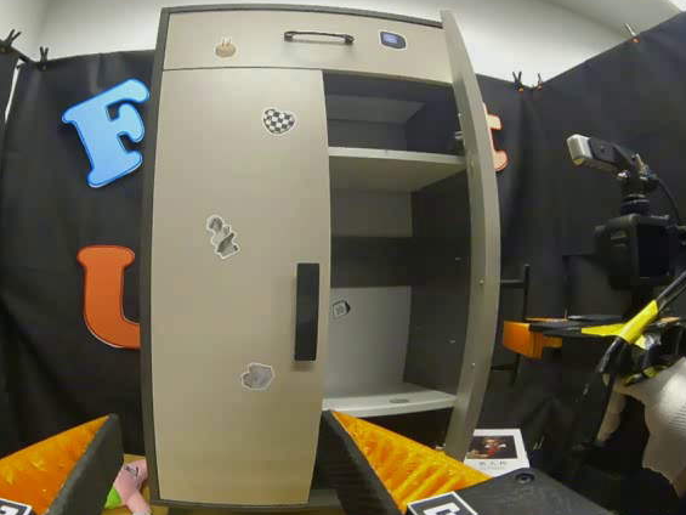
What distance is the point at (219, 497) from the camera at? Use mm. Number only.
519
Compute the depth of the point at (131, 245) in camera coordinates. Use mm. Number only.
870
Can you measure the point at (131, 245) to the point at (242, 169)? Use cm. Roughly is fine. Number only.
53
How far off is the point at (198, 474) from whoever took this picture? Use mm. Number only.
511
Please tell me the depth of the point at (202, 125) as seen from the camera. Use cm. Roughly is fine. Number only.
52
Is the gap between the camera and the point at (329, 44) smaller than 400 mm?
No
